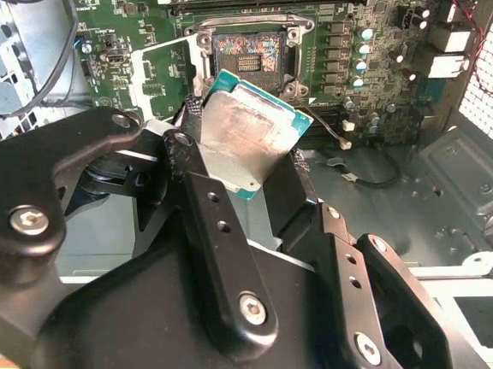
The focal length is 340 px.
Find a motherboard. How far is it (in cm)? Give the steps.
Location: (357, 40)
Endpoints: (80, 52), (464, 52)
Span in pixels = 464 − 80 = 384 px
Physical span ≈ 29.9 cm
Distance = focal length × physical span / span in pixels = 340 × 29.9 / 384 = 26.5 cm
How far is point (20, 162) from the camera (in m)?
0.07
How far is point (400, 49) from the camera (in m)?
0.27
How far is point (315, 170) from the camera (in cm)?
31.8
